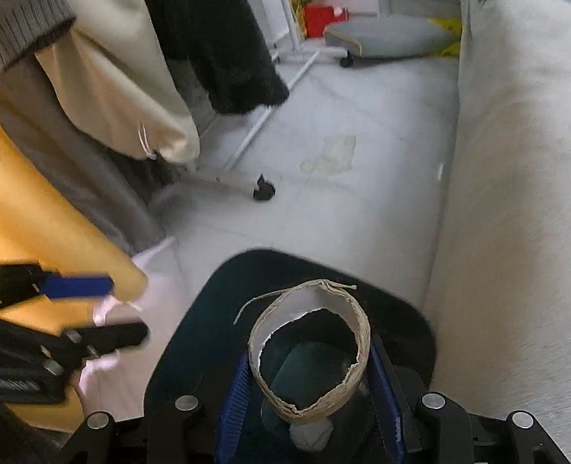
the surface at (160, 78) camera distance:
37 cm
3D dist the surface at (160, 78) to the surface at (120, 181):
27 cm
range the surface at (81, 351) to the surface at (186, 132):
37 cm
viewer distance to the surface at (186, 132):
42 cm
straight-line distance the surface at (297, 161) to the surface at (344, 56):
53 cm
